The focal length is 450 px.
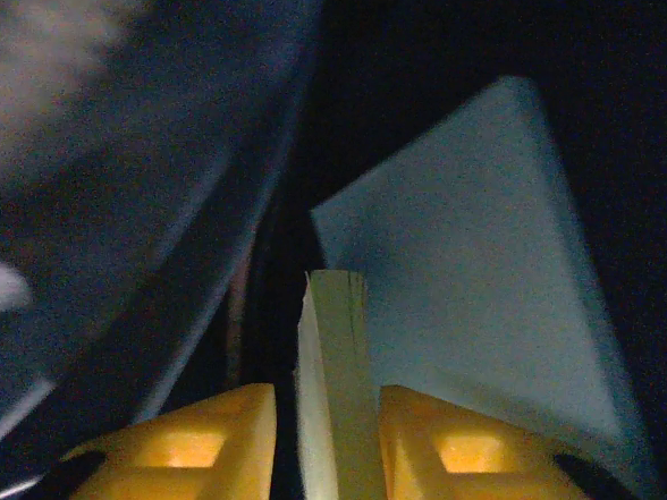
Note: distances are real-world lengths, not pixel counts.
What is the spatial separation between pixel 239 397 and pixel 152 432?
0.017 m

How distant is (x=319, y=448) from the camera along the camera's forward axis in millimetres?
90

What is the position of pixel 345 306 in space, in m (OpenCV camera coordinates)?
(0.002, 0.012, 0.095)

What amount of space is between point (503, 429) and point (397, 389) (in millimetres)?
21

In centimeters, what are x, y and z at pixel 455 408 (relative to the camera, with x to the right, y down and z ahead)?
(2.1, 2.8, 7.9)

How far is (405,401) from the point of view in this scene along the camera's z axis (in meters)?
0.082

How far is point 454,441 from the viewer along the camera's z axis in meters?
0.072

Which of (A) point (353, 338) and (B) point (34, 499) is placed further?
(A) point (353, 338)

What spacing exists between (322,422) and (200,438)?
2.6 centimetres

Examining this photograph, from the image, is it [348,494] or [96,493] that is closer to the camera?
[96,493]

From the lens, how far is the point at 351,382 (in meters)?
0.088

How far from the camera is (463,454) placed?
0.073 m

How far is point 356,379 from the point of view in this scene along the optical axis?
0.088m

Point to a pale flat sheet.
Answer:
(471, 259)

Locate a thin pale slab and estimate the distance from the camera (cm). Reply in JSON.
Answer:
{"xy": [335, 337], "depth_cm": 9.1}

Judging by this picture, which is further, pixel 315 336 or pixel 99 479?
pixel 315 336

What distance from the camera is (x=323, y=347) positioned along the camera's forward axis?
9.0 centimetres

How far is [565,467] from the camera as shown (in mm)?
61
